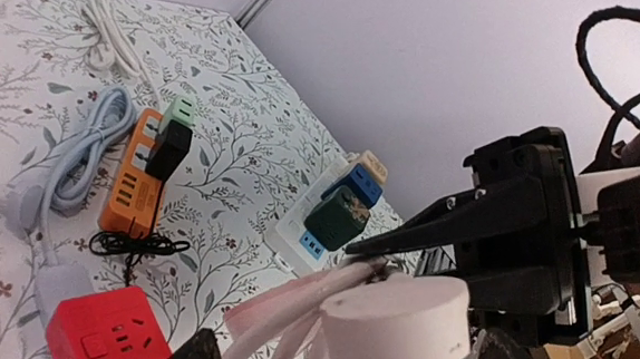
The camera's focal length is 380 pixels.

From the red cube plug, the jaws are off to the right as seen in the photo.
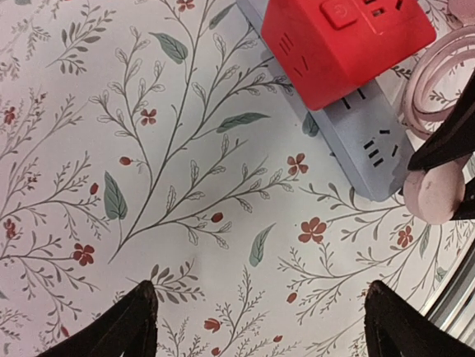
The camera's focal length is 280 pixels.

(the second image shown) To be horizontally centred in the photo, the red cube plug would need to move left.
